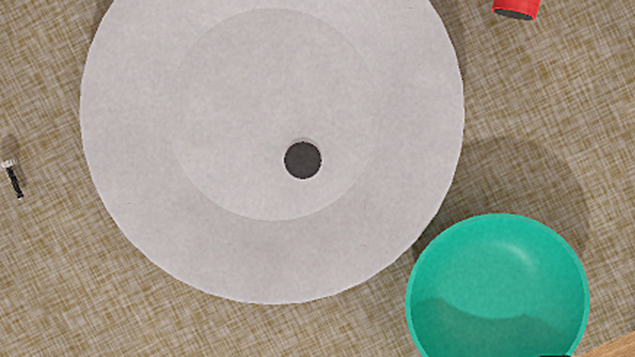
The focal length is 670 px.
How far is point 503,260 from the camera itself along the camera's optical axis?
0.42 metres

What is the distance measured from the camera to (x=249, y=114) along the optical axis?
1.356ft

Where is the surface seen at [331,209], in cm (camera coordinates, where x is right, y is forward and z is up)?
(0.9, 41.9, -1.9)

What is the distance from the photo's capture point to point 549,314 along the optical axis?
42.0 centimetres

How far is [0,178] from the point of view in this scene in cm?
42.2

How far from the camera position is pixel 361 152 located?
41.6 cm

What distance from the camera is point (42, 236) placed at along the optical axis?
0.43 m

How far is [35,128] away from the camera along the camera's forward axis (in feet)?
1.37

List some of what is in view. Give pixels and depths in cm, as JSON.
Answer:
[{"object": "bowl", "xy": [495, 300], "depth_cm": 42.7}, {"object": "coin", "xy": [302, 161], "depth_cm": 41.5}, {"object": "bolt", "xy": [10, 175], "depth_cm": 41.4}, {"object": "plate", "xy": [262, 83], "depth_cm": 41.1}]

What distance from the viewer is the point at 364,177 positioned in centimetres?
41.7

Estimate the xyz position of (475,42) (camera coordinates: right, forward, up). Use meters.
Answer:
(0.096, 0.412, 0.083)
